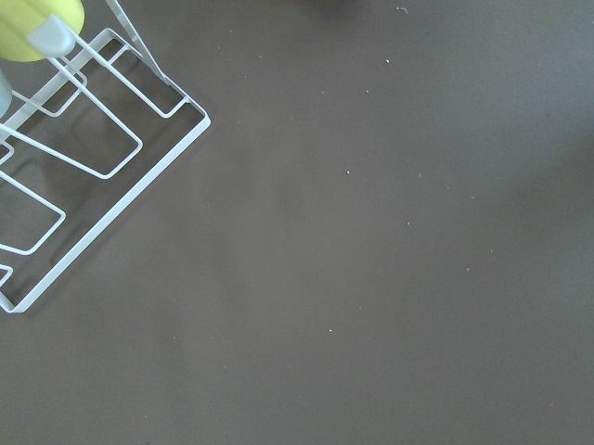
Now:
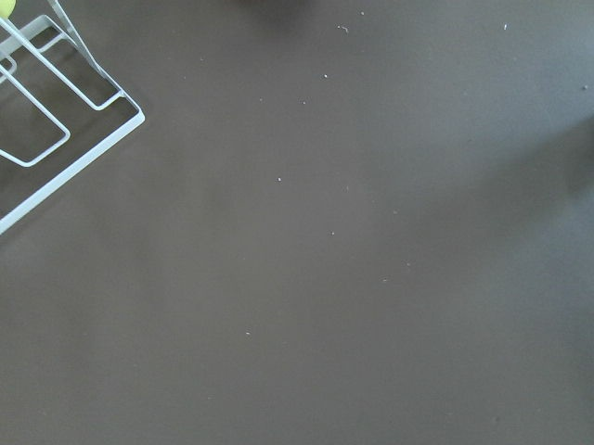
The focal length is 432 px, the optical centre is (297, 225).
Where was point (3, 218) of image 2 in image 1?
[89, 230]
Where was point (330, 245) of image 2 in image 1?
[407, 236]
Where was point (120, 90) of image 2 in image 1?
[185, 96]
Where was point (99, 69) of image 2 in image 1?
[164, 77]
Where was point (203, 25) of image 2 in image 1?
[260, 22]
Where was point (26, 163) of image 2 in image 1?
[104, 176]
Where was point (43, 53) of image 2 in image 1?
[111, 64]
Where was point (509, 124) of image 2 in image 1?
[590, 94]
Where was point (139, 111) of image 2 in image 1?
[205, 116]
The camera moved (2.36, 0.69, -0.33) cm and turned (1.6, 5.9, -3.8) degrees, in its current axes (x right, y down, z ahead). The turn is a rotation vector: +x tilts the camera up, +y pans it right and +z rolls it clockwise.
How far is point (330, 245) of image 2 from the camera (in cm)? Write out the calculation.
Match in image 1: (407, 236)
Lens distortion: small
With the camera's turn undone = (407, 236) rotated by (-1.6, -5.9, 3.8) degrees = (359, 253)
Shift in x = 359 − 330 = 29 px
Pixels from centre = 359 − 297 = 62 px
Depth = (focal length × move right − pixels from centre × move ahead) / shift = (432 × 2.36 − 62 × (-0.33)) / 29 = (1019.52 − (-20.46)) / 29 = 1039.98 / 29 = 35.9 cm
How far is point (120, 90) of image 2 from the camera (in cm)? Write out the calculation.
Match in image 1: (185, 96)
Lens distortion: small
With the camera's turn undone = (185, 96) rotated by (-1.6, -5.9, 3.8) degrees = (146, 96)
Shift in x = 146 − 120 = 26 px
Pixels from centre = 146 − 297 = -151 px
Depth = (focal length × move right − pixels from centre × move ahead) / shift = (432 × 2.36 − (-151) × (-0.33)) / 26 = (1019.52 − 49.83) / 26 = 969.69 / 26 = 37.3 cm
